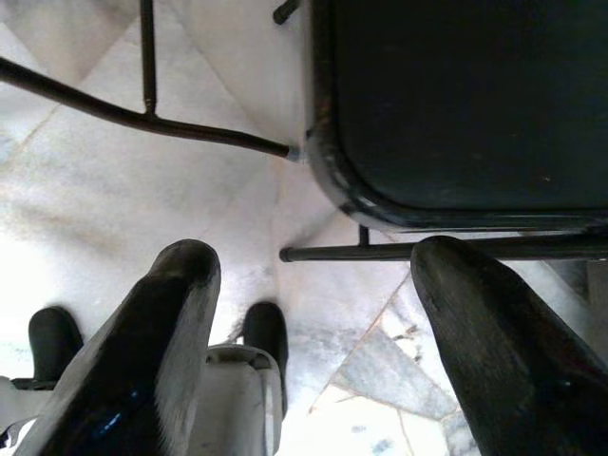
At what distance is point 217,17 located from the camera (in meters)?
0.654

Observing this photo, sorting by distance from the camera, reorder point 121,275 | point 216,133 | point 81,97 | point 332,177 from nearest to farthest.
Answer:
point 332,177 < point 81,97 < point 216,133 < point 121,275

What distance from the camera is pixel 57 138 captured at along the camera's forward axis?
2.083ft

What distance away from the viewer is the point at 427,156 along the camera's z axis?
249 mm

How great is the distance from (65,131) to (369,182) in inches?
23.72

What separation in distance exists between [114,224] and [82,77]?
0.255 meters

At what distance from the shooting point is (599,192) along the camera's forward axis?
0.265 m

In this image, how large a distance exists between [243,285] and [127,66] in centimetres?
41.8

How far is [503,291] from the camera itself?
0.071 meters

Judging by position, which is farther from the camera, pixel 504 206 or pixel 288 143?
pixel 288 143

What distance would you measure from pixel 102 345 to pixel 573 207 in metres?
0.304

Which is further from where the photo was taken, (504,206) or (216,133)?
(216,133)

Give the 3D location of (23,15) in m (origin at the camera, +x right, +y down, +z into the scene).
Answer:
(-0.475, -0.346, 0.645)

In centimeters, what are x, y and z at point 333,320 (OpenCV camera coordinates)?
(4.8, 16.4, 63.5)

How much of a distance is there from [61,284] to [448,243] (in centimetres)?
68.8

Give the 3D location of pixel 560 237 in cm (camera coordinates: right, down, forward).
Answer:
(21.4, 1.3, 32.1)

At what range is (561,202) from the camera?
0.264 m

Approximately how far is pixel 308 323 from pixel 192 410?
1.860ft

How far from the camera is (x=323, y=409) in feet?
2.052

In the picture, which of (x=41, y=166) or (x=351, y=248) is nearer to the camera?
(x=351, y=248)

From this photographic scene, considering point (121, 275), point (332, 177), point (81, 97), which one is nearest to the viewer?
point (332, 177)

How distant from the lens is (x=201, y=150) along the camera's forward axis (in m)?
0.643

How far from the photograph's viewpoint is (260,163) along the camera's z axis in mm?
647
